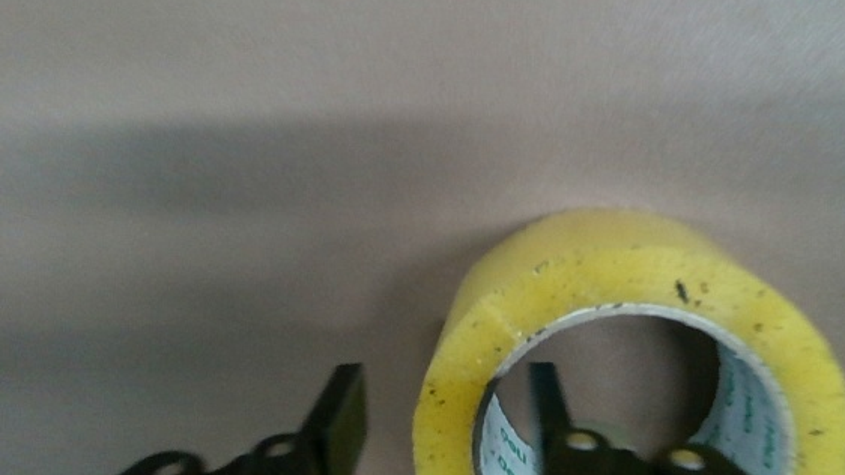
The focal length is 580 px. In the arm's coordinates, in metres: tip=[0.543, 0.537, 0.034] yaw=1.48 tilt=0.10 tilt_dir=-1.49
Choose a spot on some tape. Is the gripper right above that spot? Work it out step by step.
Tape: pixel (579, 266)
Spot straight below the gripper: (446, 390)
Gap right in the picture: about 0.036 m
Gap up in the picture: about 0.041 m
Picture right, in the arm's axes = (cos(yaw), sin(yaw)) = (cos(1.48), sin(1.48)) = (0.091, 0.996)
Picture up, in the arm's axes = (-sin(yaw), cos(yaw)) = (-0.996, 0.091)
Move = gap right * picture right + gap up * picture up = 0.036 * (0.091, 0.996) + 0.041 * (-0.996, 0.091) = (-0.038, 0.040) m
Goal = tip + move = (0.543, 0.537) + (-0.038, 0.040) = (0.505, 0.577) m
Distance to move = sqrt((-0.038)^2 + 0.040^2) = 0.055 m
Lined up (within 0.02 m)? 0.055 >= 0.02, so no
